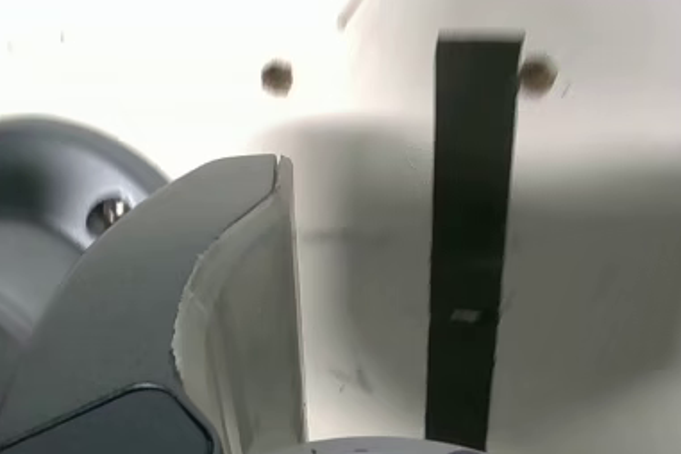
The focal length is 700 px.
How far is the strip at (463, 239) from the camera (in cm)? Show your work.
Real span ~ 2.0 cm
Opposite edges: (430, 236), (505, 243)
Span in pixels = sqrt((505 - 430)**2 + (243 - 236)**2) = 75 px
Distance = focal length * real span / span in pixels = 700 * 2.0 / 75 = 18.7 cm
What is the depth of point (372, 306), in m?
0.210
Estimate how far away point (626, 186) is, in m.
0.176
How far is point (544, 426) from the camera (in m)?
0.217
